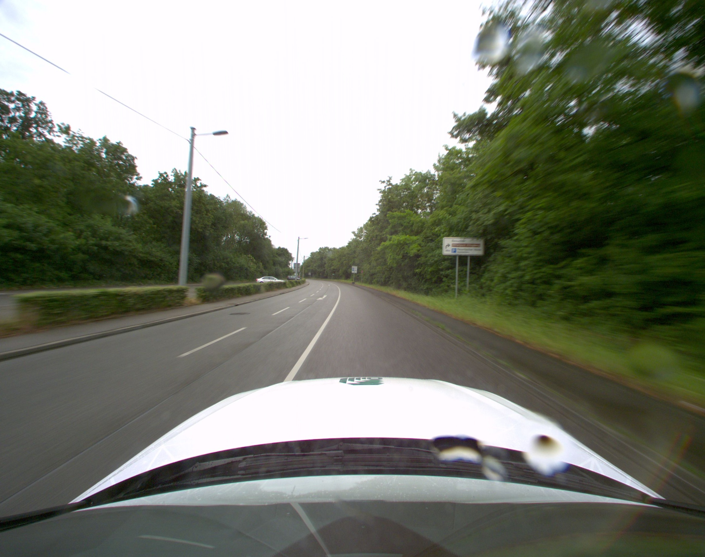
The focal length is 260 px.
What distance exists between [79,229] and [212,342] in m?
29.4

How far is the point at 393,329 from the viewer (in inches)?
312

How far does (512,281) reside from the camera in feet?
33.8

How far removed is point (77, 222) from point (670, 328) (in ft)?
130

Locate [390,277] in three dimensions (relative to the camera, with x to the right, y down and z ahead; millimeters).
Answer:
(4767, 139, 37889)

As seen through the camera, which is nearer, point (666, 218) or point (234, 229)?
point (666, 218)

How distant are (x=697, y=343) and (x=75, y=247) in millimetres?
36501

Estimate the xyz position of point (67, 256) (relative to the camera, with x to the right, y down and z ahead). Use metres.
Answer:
(-25.41, -1.79, 23.13)

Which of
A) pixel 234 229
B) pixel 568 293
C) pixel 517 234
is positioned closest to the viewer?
pixel 568 293

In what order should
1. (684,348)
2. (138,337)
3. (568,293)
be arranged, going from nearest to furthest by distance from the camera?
(684,348) → (138,337) → (568,293)

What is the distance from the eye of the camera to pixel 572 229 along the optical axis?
8342 millimetres

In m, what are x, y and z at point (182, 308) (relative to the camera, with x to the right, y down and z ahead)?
(-8.03, 1.44, 12.11)

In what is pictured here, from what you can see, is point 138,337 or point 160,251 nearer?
point 138,337

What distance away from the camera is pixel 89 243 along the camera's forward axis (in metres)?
24.4

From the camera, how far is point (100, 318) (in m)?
8.51

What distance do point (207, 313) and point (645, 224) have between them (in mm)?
14612

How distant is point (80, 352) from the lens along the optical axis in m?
5.58

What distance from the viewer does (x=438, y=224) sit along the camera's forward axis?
19925 millimetres

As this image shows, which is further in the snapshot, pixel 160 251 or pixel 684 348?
pixel 160 251

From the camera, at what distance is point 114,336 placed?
7.06 meters

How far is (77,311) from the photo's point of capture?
26.0 ft

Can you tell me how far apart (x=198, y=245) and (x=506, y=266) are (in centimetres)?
4838

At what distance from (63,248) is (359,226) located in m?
60.0
